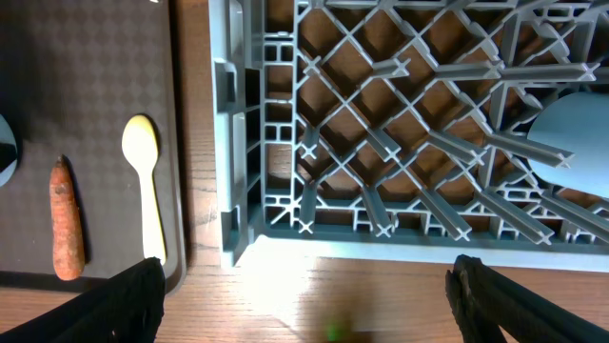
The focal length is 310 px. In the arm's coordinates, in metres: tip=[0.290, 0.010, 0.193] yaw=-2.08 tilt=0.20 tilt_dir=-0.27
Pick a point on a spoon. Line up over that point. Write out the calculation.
Spoon: at (140, 151)
Where the gripper would land: (313, 156)
Error right in the image ≈ -0.165 m
Error up in the image ≈ 0.005 m
Image right, in the arm's axes = (cos(yaw), sin(yaw)) = (cos(-2.08), sin(-2.08)) = (-0.487, -0.873)
Image up, in the arm's axes = (-sin(yaw), cos(yaw)) = (0.873, -0.487)
Move = error right × image right + error up × image up = -0.165 × (-0.487, -0.873) + 0.005 × (0.873, -0.487) = (0.085, 0.142) m
New position = tip + move = (0.290, 0.010) + (0.085, 0.142) = (0.375, 0.152) m
Length of the move = √(0.085² + 0.142²) = 0.165 m
Lined up before moving (within 0.02 m)? 0.165 ≥ 0.02, so no
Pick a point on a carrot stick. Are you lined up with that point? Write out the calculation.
Carrot stick: at (68, 247)
Where the gripper would land: (313, 156)
Error right in the image ≈ -0.247 m
Error up in the image ≈ -0.092 m
Image right, in the arm's axes = (cos(yaw), sin(yaw)) = (cos(-2.08), sin(-2.08)) = (-0.487, -0.873)
Image up, in the arm's axes = (-sin(yaw), cos(yaw)) = (0.873, -0.487)
Move = error right × image right + error up × image up = -0.247 × (-0.487, -0.873) + (-0.092) × (0.873, -0.487) = (0.040, 0.260) m
New position = tip + move = (0.290, 0.010) + (0.040, 0.260) = (0.330, 0.270) m
Length of the move = √(0.040² + 0.260²) = 0.263 m
Lined up (within 0.02 m)? 0.263 ≥ 0.02, so no
